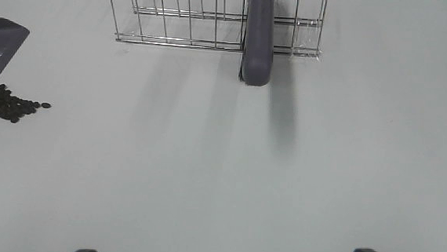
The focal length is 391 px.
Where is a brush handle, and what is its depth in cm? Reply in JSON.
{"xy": [256, 40], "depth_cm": 37.1}
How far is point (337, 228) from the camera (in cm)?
39.4
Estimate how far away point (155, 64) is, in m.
0.554
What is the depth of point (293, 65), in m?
0.555
